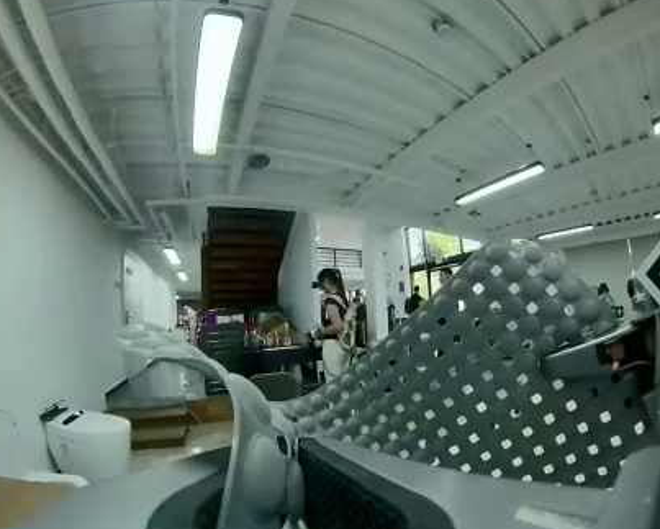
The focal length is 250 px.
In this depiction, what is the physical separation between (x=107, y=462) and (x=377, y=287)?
3.486m

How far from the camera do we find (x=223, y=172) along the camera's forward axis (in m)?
2.554

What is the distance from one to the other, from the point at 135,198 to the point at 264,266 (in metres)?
2.229

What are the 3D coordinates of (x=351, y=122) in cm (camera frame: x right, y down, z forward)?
(20.4, -125.7, 211.7)

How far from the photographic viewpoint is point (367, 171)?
2.620 meters

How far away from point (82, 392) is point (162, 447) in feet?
3.035

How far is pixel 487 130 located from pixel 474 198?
0.938m

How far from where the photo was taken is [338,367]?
2.118 metres

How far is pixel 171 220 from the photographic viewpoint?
3052 millimetres

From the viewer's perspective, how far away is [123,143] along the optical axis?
5.595 ft

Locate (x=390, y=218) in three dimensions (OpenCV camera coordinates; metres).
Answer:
(0.913, -0.703, 3.791)

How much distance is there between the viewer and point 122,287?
8.958ft

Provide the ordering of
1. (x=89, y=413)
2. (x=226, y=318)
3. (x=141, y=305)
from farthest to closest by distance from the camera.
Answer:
1. (x=141, y=305)
2. (x=226, y=318)
3. (x=89, y=413)

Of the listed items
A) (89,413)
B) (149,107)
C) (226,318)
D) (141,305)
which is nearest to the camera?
(89,413)

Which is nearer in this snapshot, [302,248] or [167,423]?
[167,423]

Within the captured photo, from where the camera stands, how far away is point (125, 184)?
208.2 centimetres

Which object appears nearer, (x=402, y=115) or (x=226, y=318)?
(x=402, y=115)

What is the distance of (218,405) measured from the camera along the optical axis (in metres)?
2.191

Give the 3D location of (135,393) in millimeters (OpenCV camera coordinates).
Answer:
(-2322, 1465, 2125)

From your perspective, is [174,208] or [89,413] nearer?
[89,413]

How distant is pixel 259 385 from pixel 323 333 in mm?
914

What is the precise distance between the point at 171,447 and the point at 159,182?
2.763m

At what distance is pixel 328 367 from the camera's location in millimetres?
2148
